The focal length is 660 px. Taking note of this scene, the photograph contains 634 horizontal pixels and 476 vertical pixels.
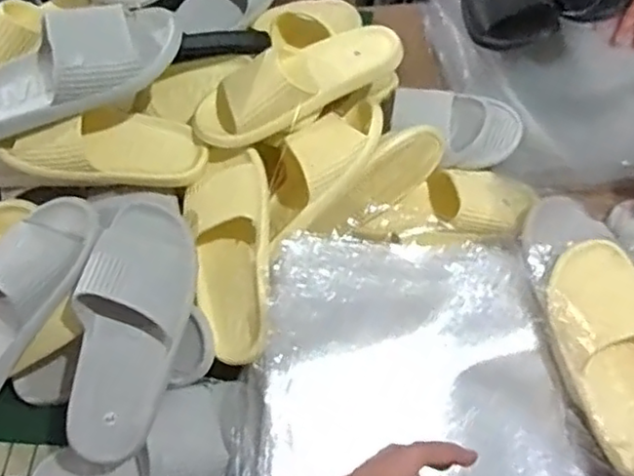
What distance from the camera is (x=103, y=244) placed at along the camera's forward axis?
27.66 inches

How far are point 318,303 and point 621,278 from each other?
12.79 inches

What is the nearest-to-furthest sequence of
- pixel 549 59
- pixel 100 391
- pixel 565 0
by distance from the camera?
pixel 100 391 → pixel 565 0 → pixel 549 59

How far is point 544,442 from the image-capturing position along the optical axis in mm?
684

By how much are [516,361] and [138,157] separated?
48.0 cm

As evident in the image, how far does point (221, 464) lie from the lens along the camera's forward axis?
0.713 meters

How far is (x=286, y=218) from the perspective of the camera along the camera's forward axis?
2.547ft

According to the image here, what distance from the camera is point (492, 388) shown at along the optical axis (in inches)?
28.26

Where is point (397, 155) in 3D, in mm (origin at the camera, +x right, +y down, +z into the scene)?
(95, -99, 791)

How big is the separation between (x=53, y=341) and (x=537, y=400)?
1.742 ft

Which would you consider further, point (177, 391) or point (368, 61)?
point (368, 61)

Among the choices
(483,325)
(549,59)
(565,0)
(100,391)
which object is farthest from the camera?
(549,59)

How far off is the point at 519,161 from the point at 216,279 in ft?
1.463

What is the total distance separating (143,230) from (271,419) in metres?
0.246

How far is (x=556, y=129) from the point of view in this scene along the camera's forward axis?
93.5cm

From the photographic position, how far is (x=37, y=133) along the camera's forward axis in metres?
0.708

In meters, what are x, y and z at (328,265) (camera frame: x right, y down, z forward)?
(0.011, 0.030, 0.720)

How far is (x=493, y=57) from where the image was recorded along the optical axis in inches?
39.37

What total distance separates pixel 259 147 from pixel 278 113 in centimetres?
4.9

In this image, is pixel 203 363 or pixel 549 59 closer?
pixel 203 363

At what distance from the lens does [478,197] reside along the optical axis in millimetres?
835

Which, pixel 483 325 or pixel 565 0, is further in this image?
pixel 565 0

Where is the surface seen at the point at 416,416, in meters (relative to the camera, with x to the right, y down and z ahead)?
(0.105, 0.190, 0.709)
